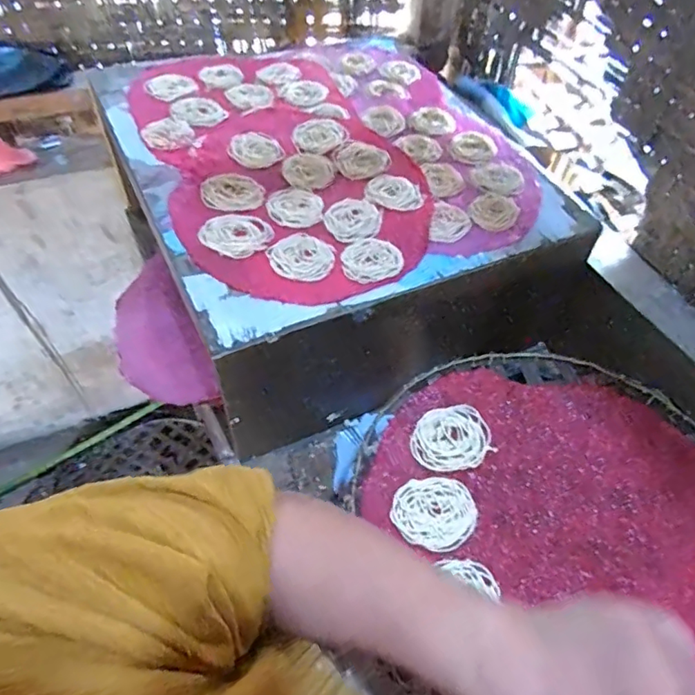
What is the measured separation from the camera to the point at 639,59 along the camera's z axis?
2.605ft

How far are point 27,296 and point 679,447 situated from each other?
1.26 m

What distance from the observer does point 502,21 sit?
3.429ft

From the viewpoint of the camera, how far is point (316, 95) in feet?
2.73

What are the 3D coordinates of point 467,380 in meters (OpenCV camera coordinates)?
(0.127, 0.035, 0.547)

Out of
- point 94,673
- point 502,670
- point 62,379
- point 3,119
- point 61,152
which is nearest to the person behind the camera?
point 94,673

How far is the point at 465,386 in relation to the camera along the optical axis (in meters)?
0.54

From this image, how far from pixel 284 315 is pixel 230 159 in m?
0.28

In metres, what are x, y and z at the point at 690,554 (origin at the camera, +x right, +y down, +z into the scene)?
(0.307, 0.185, 0.444)

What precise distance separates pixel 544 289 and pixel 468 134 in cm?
27.5

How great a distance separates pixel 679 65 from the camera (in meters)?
0.74

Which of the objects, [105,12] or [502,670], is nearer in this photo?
[502,670]

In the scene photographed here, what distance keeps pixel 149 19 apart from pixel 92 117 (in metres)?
0.22

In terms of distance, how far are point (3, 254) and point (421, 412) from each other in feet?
3.21

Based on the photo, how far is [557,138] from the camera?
3.449 feet

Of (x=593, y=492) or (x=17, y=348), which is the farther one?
(x=17, y=348)

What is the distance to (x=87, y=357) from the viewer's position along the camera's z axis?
139.6 centimetres

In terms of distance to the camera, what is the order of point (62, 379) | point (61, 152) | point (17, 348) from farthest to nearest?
point (62, 379), point (17, 348), point (61, 152)

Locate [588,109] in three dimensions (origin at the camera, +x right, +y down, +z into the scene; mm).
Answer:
(500, -492, 1085)

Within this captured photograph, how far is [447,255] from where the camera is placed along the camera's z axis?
24.81 inches

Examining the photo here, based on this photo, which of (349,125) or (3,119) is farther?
(3,119)

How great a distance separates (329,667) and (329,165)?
600 mm

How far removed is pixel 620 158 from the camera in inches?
41.22
